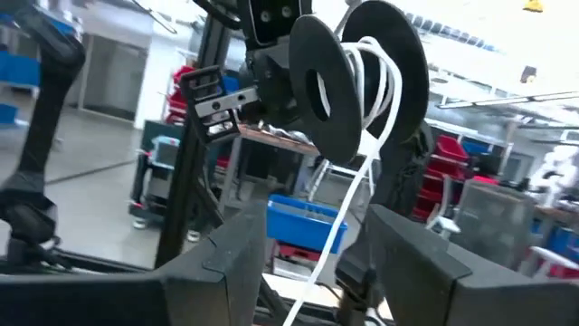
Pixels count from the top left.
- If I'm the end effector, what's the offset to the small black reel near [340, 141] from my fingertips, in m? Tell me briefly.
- Shift 0.012 metres right, 0.018 metres up and 0.034 metres forward.
